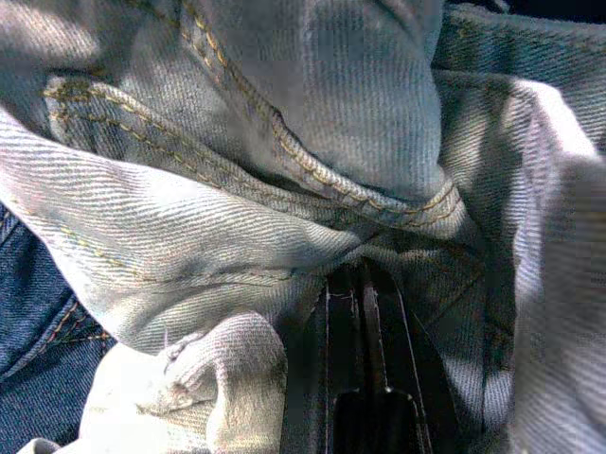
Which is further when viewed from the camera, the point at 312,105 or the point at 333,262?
the point at 333,262

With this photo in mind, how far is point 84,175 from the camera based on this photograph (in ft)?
0.22

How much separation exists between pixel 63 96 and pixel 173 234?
3.3 cm

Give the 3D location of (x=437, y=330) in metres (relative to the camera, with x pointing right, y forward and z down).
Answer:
(0.034, 0.101, 0.027)

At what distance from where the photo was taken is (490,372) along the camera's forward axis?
0.315 feet

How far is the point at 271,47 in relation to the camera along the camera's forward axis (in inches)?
2.47

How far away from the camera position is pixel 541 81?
7.8cm

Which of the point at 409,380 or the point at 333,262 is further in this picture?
the point at 333,262

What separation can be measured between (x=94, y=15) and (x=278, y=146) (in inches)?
1.54

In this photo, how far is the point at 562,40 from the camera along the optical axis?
74mm

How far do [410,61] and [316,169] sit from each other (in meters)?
0.02

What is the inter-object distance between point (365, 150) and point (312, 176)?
12mm

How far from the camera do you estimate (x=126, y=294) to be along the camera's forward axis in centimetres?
8.0

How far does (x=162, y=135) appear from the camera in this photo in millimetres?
78

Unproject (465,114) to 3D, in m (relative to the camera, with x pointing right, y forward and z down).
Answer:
(0.034, 0.082, -0.024)

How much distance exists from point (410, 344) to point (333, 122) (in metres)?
0.04

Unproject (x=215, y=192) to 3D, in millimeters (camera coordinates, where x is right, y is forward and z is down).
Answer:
(-18, 79, -7)

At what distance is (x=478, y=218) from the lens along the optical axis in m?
0.09

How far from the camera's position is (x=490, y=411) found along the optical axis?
0.09m

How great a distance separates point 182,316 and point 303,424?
0.04 metres
